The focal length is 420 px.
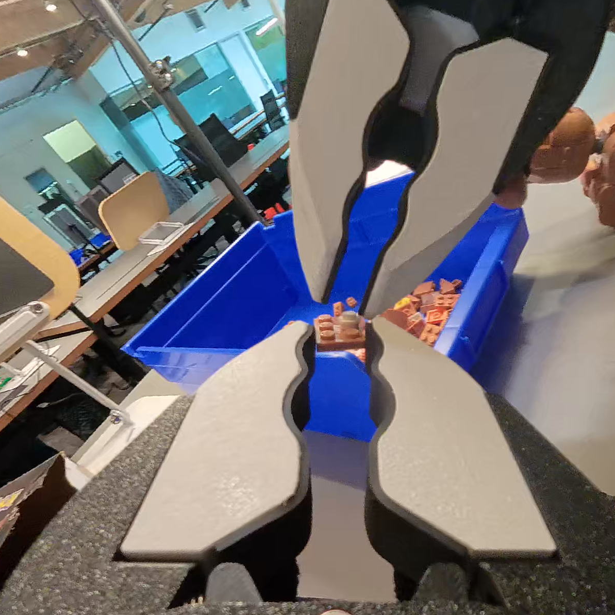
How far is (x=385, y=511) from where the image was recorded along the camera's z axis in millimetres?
65

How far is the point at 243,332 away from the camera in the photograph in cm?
47.4

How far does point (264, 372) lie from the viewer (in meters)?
0.101

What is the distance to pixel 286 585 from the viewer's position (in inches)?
8.74

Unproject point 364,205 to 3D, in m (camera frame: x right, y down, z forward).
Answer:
(0.056, -0.091, 0.398)

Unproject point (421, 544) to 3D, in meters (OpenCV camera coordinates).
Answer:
(0.019, 0.038, 0.061)

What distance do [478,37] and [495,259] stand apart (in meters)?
0.172

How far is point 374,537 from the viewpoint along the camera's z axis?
70 mm

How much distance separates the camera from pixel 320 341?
135 millimetres

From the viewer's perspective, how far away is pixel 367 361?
0.119 meters

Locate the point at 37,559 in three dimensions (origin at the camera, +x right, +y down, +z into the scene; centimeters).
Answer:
(-4.0, 3.8, 6.1)

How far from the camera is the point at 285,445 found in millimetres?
80

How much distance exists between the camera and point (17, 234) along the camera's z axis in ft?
1.560
